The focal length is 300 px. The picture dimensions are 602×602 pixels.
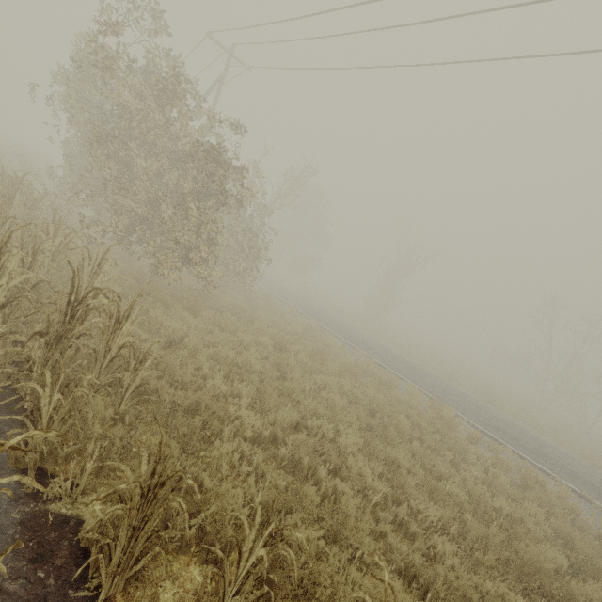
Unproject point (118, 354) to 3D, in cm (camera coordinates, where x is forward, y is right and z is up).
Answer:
(395, -240, -70)

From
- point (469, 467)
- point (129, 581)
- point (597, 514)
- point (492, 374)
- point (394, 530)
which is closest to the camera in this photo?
point (129, 581)

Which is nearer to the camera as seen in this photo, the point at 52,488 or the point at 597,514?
the point at 52,488

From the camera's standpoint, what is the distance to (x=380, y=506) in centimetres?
495

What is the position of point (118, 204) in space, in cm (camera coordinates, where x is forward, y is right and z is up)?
(979, -592, 314)

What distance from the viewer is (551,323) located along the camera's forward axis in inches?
1177

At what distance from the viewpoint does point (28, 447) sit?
120 inches

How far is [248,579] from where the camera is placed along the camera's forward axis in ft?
8.36

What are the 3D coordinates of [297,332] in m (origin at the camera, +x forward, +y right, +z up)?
(12.95, -0.14, -1.36)

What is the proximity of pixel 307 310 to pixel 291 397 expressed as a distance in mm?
13942

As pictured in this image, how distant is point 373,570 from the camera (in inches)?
148

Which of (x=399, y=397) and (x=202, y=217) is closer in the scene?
(x=202, y=217)

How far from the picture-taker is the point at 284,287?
28.6m

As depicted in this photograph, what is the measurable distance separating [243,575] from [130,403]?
103 inches

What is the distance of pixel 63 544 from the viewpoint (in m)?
2.63

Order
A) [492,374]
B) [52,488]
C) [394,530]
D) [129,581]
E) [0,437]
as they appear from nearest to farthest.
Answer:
[129,581] < [52,488] < [0,437] < [394,530] < [492,374]

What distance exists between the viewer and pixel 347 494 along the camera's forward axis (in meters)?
4.33

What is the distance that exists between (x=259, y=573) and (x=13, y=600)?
1789 mm

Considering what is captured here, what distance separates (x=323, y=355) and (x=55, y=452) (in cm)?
832

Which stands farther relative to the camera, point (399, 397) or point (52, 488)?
point (399, 397)

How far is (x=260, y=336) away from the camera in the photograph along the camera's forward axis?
33.2 feet
